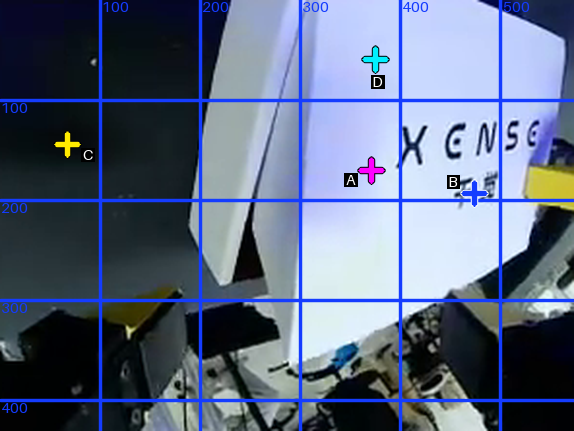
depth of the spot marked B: 17.5 centimetres
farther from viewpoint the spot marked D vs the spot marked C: the spot marked C
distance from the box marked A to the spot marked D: 3.6 centimetres
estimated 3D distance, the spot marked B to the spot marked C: 17.6 centimetres
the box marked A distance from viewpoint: 13.1 centimetres
